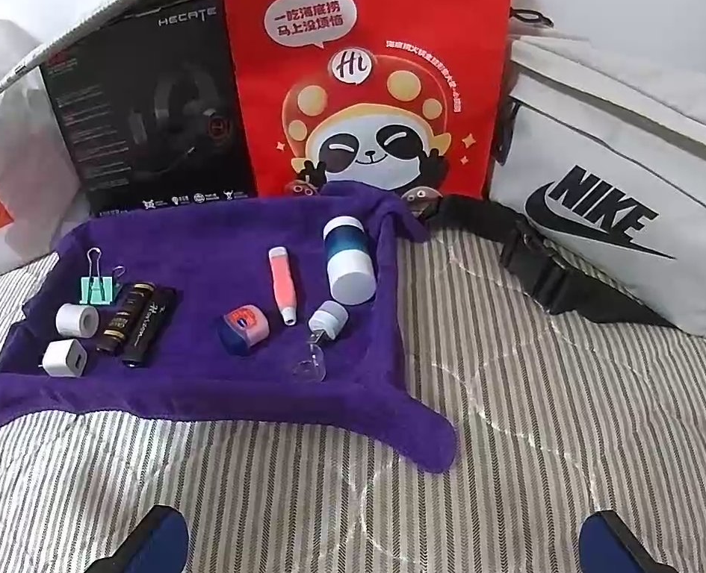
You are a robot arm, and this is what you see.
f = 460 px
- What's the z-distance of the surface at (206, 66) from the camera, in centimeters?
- The camera's distance to the surface at (206, 66) comes out to 37.4 cm.
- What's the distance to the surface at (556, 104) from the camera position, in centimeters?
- The surface at (556, 104) has a depth from the camera of 34.0 cm.
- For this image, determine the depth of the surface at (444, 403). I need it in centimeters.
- The range from the camera to the surface at (444, 403) is 30.0 cm.
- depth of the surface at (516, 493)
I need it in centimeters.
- Seen from the camera, the surface at (516, 493) lies at a depth of 24.8 cm.
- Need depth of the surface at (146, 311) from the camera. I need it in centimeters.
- From where the picture was taken, the surface at (146, 311) is about 36.1 cm away.
